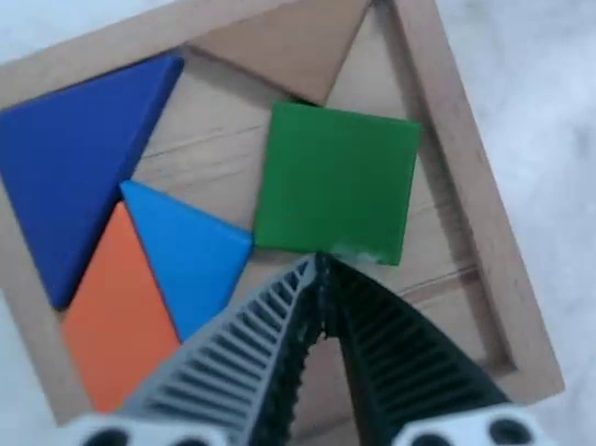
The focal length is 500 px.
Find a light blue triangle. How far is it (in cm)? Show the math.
Position in the image: (192, 248)
Endpoints: (149, 263), (239, 228)
Apparent span = sqrt((239 - 149)^2 + (263 - 228)^2) = 97 px
Actual span: about 2.0 cm
Depth = focal length * actual span / apparent span = 500 * 2.0 / 97 = 10.3 cm
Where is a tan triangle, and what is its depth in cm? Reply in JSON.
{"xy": [296, 36], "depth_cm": 10.5}
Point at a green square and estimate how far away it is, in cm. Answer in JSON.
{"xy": [335, 183], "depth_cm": 10.9}
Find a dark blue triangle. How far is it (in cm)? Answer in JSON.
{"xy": [70, 156], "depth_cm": 10.5}
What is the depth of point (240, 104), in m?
0.112
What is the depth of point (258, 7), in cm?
10.5
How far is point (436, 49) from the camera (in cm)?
10.7
